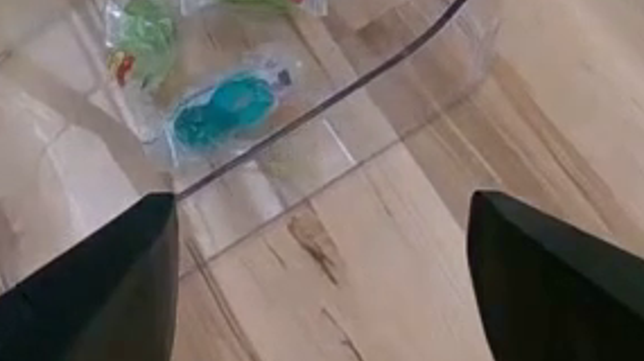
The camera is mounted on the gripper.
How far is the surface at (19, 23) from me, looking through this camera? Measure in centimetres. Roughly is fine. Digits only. 35
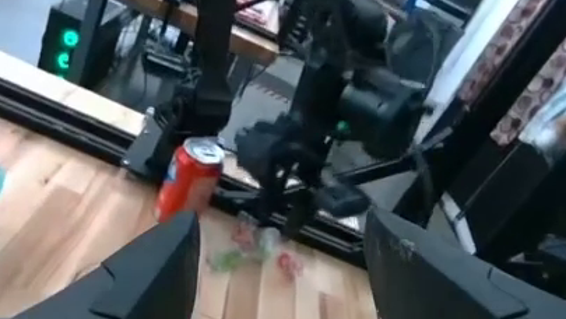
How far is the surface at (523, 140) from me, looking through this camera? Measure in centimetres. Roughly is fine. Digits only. 311
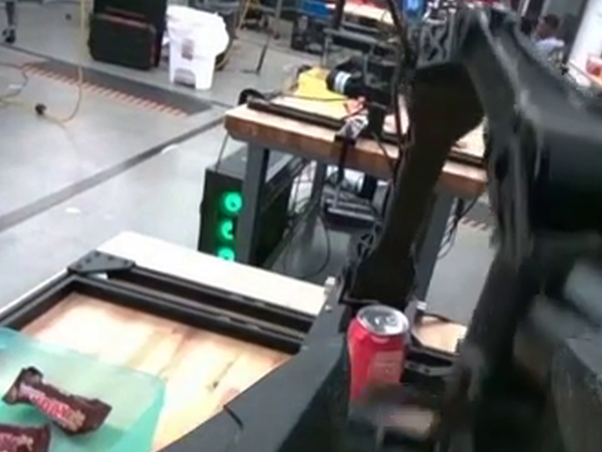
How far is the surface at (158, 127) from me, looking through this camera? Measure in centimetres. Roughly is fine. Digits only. 444
